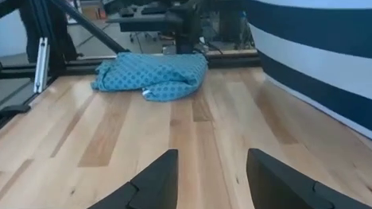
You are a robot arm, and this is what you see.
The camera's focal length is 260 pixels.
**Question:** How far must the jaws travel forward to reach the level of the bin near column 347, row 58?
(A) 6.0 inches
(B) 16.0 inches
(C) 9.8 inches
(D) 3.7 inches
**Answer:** (C)

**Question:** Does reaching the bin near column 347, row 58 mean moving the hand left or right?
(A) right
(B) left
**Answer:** (A)

